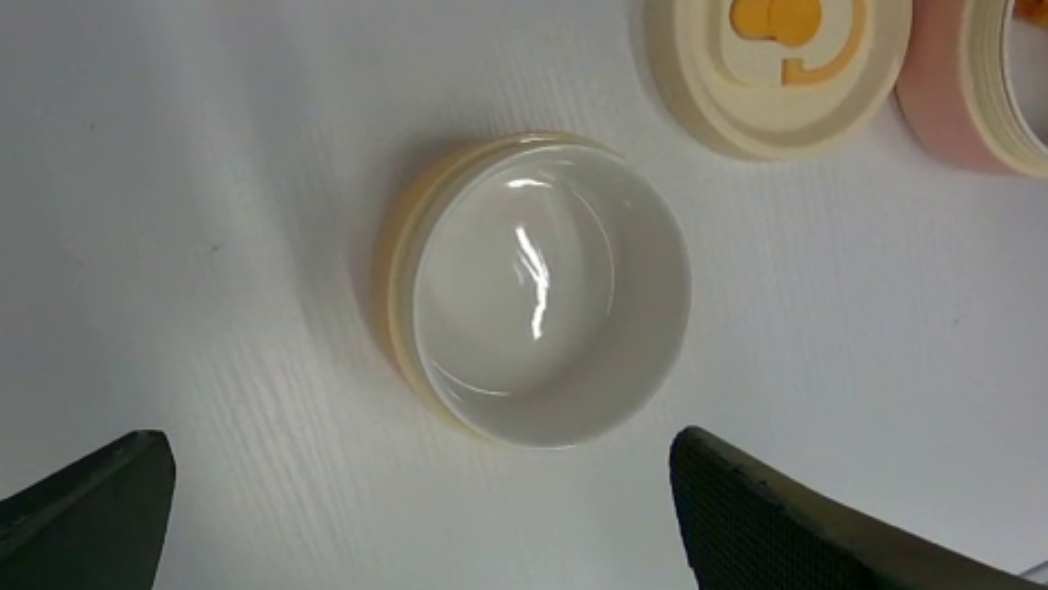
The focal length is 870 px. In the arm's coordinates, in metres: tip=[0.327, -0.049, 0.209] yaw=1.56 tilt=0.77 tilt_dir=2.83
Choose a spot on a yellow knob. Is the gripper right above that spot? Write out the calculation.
Yellow knob: pixel (784, 16)
Going straight down, the gripper lands at: (284, 321)
Gap right in the image ≈ 0.203 m
Gap up in the image ≈ 0.118 m
Image right, in the arm's axes = (cos(yaw), sin(yaw)) = (cos(1.56), sin(1.56)) = (0.011, 1.000)
Image up, in the arm's axes = (-sin(yaw), cos(yaw)) = (-1.000, 0.011)
Move = gap right × image right + gap up × image up = 0.203 × (0.011, 1.000) + 0.118 × (-1.000, 0.011) = (-0.116, 0.204) m
Target = tip + move = (0.327, -0.049) + (-0.116, 0.204) = (0.211, 0.155) m
Length of the move = √((-0.116)² + 0.204²) = 0.235 m
Lined up (within 0.02 m)? 0.235 ≥ 0.02, so no
